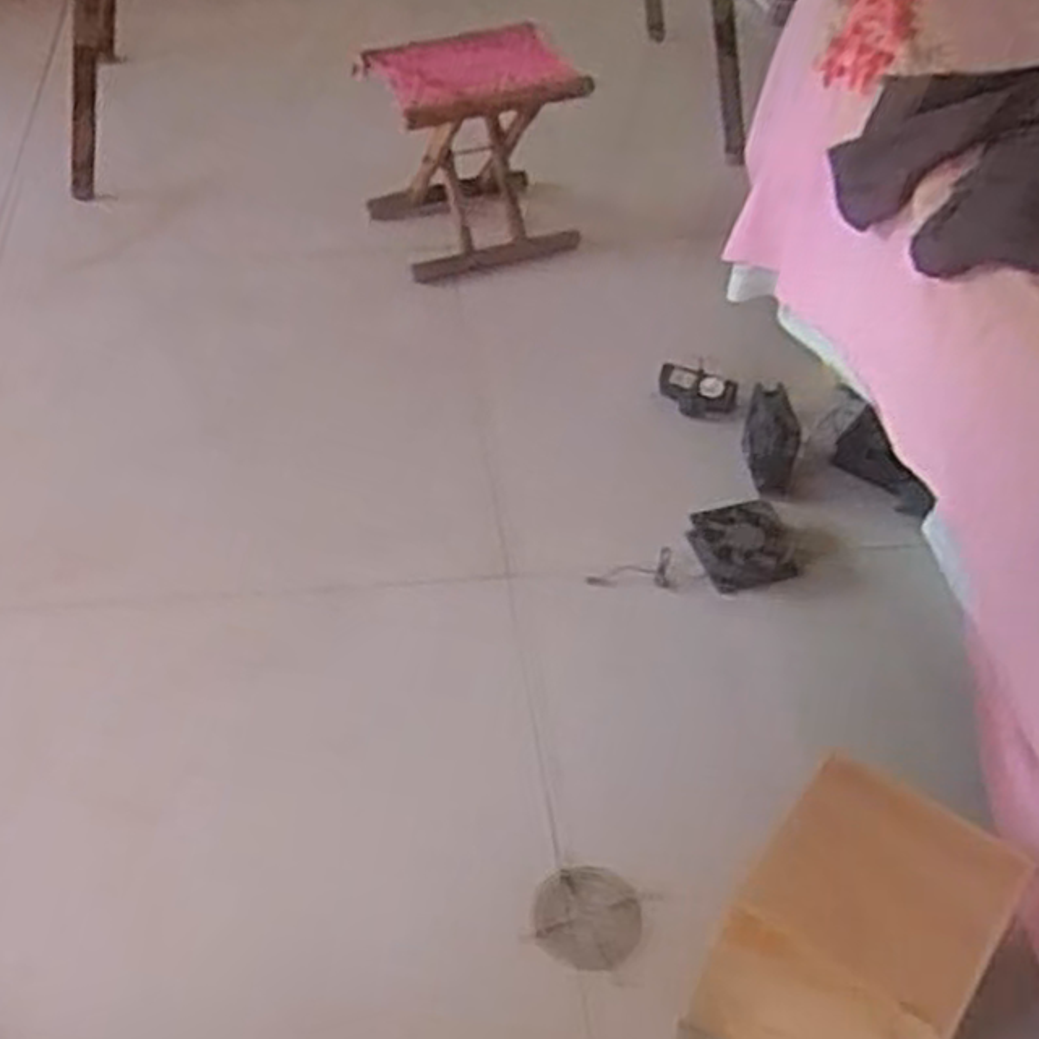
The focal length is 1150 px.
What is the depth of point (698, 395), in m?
1.71
